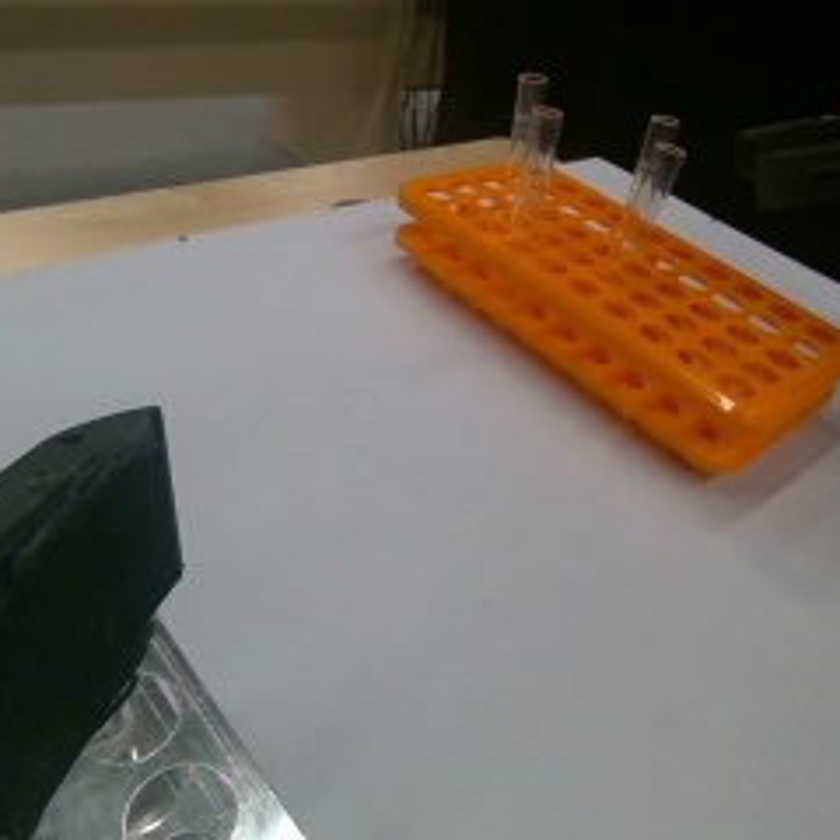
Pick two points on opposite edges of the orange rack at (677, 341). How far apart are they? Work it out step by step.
Real size ≈ 24.5 cm
Opposite edges: (401, 185), (800, 418)
Size in the image = √((800 − 401)² + (418 − 185)²) = 462 px
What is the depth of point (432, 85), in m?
1.809
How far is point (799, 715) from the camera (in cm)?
26.2
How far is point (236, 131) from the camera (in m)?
2.217
